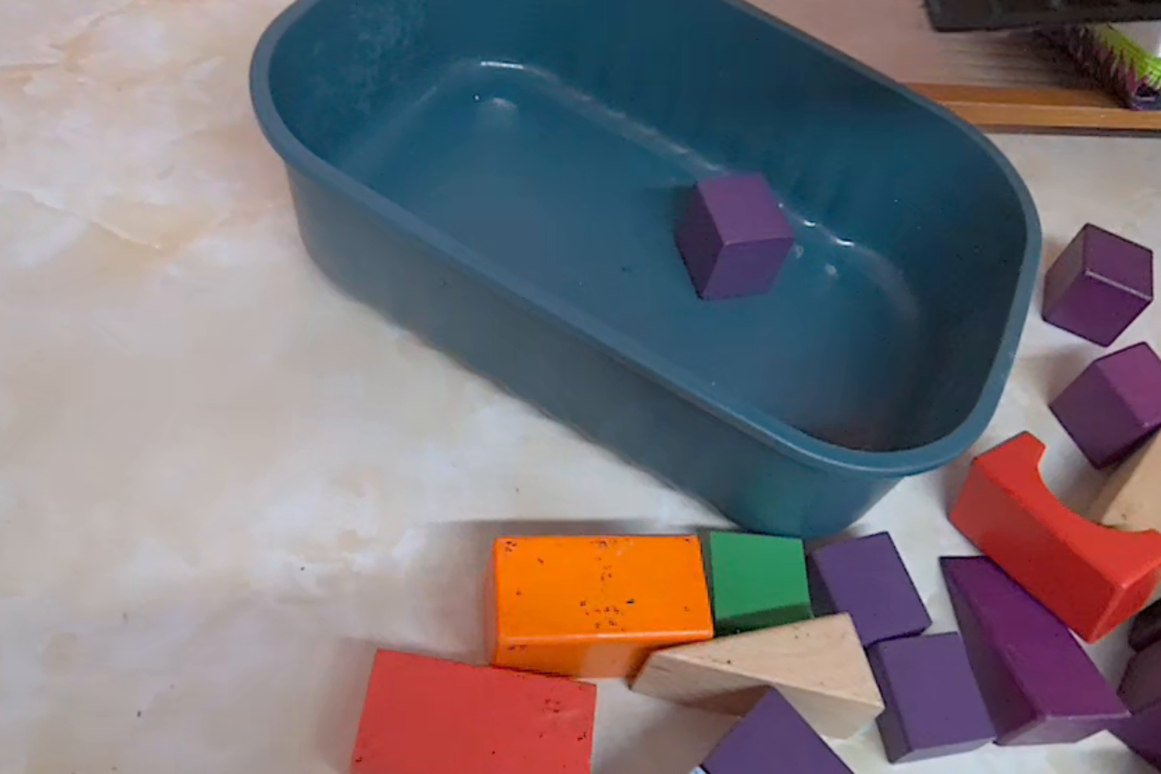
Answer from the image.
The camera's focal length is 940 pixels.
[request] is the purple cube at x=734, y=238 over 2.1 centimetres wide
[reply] Yes
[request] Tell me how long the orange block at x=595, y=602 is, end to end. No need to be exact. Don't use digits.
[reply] Six centimetres
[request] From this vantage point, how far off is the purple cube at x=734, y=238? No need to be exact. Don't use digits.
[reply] Thirty-three centimetres
